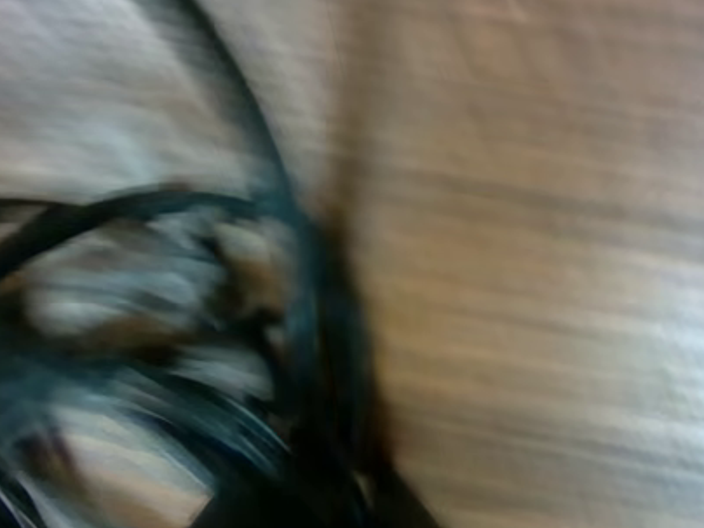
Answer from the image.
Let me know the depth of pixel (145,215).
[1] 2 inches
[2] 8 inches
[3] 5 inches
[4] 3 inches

[4] 3 inches

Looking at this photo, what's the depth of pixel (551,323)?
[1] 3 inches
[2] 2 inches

[1] 3 inches

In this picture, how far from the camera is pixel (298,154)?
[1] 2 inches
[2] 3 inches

[2] 3 inches

